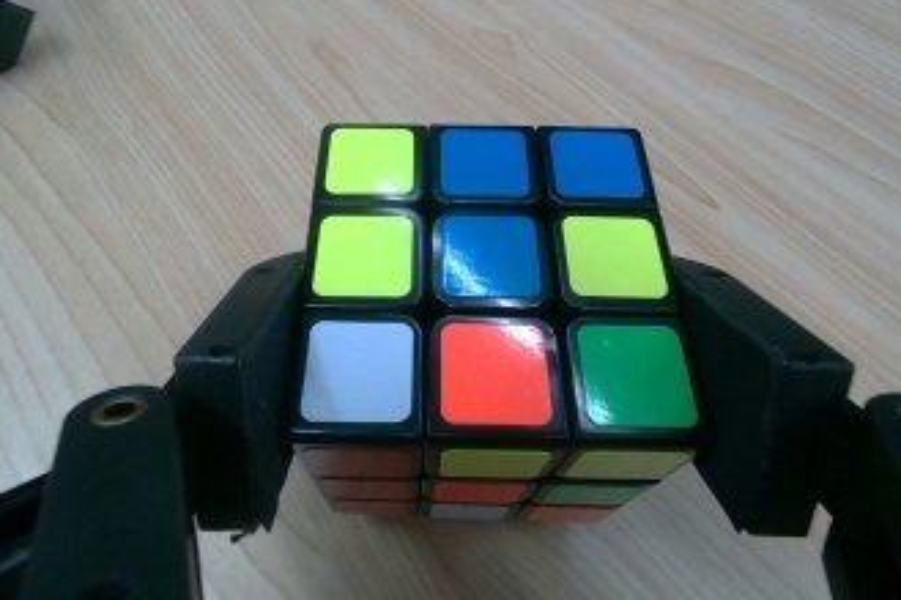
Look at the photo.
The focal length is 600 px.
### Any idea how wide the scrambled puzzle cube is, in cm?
About 4.8 cm

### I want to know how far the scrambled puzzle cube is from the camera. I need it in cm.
About 7.0 cm

